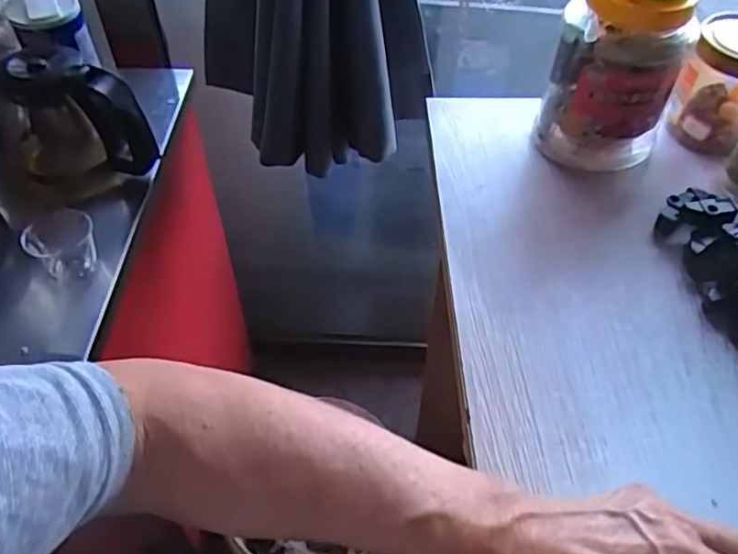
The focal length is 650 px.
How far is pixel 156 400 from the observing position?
1.163ft

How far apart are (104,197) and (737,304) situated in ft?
1.90

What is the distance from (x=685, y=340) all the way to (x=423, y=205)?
2.585 ft

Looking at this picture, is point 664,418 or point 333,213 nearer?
point 664,418

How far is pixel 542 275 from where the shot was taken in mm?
523

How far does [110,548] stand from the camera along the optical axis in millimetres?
903

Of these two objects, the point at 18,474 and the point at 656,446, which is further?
the point at 656,446

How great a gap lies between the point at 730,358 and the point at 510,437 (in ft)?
0.59

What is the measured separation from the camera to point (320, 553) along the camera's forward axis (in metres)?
1.06

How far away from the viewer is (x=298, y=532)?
14.18 inches

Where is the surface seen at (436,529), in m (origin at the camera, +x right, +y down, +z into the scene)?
(0.035, 0.131, 0.340)

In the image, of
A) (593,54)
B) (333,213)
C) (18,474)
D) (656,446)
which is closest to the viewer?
(18,474)

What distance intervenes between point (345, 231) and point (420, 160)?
297 millimetres

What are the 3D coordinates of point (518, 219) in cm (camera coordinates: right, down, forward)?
(13.3, -5.1, 56.9)

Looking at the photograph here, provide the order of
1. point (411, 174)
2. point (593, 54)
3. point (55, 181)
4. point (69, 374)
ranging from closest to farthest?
1. point (69, 374)
2. point (593, 54)
3. point (55, 181)
4. point (411, 174)

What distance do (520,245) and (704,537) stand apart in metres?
0.27

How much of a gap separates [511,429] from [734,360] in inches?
6.98

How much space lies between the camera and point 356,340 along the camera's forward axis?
51.89 inches

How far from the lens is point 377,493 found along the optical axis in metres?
0.35

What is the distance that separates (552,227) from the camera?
563 mm

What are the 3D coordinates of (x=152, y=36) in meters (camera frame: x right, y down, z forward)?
(-0.249, -0.279, 0.761)

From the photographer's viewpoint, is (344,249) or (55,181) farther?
(344,249)

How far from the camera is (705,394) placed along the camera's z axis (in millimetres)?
449
